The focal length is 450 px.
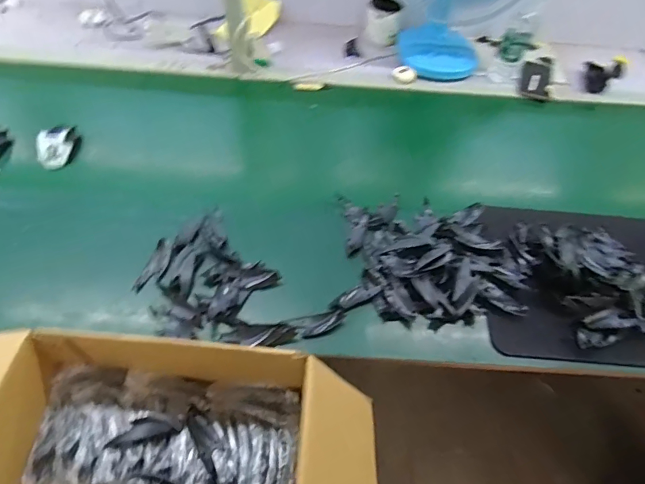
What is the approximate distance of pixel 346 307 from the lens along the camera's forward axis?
2.352ft

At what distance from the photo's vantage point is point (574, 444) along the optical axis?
1595 mm

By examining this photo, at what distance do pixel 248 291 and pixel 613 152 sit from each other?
1451mm

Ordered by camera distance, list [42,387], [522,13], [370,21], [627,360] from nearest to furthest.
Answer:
[42,387], [627,360], [522,13], [370,21]

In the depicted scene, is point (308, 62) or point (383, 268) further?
point (308, 62)

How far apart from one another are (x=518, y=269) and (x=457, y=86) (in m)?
0.600

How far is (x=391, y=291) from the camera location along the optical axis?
0.743 metres

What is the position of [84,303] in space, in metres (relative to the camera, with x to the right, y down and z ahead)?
(-0.386, 0.100, 0.730)

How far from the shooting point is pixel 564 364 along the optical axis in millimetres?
703

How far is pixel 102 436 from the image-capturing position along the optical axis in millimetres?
598

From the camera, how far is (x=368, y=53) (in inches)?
48.98

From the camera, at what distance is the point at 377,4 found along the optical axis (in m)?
1.206

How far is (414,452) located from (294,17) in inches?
49.47

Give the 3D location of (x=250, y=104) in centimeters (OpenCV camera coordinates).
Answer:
(-19.1, -36.5, 119.1)

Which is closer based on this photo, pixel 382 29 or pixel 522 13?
pixel 522 13

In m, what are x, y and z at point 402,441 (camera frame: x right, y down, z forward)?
(0.227, 0.568, 1.280)

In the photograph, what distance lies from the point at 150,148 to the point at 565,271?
44.75 inches

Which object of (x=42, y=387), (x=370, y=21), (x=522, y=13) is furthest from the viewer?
(x=370, y=21)

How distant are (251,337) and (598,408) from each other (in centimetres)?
141.1

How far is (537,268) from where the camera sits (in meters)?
0.764

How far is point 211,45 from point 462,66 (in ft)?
2.182

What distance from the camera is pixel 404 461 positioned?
4.136ft
